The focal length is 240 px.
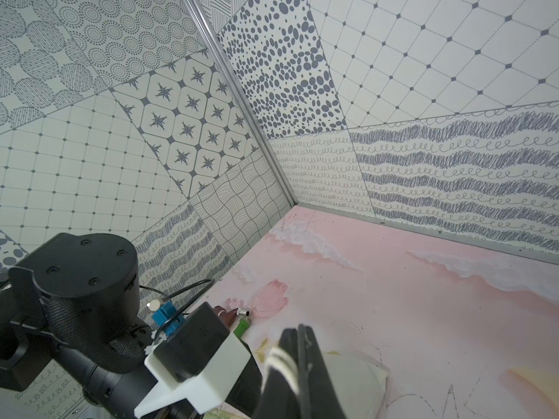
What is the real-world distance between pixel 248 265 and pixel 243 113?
50.1 cm

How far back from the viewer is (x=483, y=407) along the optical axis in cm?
31.0

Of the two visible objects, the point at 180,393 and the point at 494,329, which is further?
the point at 494,329

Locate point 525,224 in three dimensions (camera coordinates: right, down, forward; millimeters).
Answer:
(458, 27, 416)

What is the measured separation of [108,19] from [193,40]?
206 millimetres

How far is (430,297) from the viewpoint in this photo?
1.469ft

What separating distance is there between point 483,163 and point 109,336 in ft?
1.857

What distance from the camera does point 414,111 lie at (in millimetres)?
442

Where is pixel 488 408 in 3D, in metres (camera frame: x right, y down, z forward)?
(0.280, 0.249, 0.307)

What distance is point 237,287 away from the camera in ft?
2.488

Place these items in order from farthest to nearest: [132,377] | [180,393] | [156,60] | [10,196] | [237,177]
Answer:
[237,177] → [156,60] → [10,196] → [132,377] → [180,393]

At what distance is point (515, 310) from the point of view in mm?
367

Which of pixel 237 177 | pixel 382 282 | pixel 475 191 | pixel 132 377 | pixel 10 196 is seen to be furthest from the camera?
pixel 237 177

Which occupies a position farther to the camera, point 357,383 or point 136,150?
point 136,150

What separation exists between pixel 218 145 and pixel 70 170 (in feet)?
1.264

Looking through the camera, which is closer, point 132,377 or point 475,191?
point 132,377

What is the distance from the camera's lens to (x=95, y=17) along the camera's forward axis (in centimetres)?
60.5

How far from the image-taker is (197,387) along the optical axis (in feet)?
0.453

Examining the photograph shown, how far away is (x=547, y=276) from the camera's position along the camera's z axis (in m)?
0.377

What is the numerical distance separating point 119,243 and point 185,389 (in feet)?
0.396

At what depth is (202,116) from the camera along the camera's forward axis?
2.581ft

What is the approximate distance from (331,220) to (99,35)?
2.552 feet

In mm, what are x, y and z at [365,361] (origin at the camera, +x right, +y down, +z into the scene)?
(155, 253, 424)
